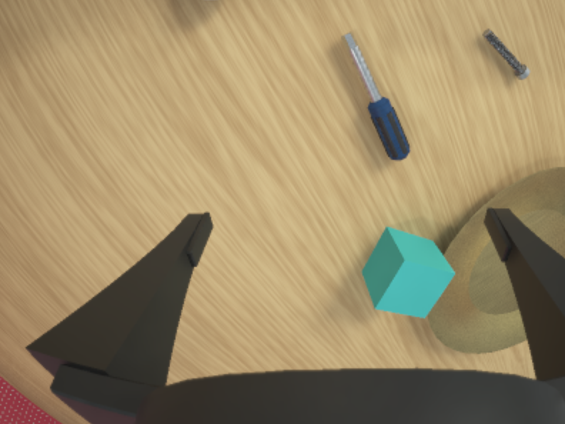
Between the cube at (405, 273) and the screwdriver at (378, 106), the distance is 120 millimeters.
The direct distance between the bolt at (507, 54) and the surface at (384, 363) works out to 334 millimeters.
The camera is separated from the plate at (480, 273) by 311 millimeters.
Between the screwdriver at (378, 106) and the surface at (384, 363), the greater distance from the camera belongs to the surface at (384, 363).
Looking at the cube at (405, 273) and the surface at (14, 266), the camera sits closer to the cube at (405, 273).
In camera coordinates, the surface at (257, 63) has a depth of 225 millimeters.
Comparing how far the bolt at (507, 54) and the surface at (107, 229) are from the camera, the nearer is the bolt at (507, 54).
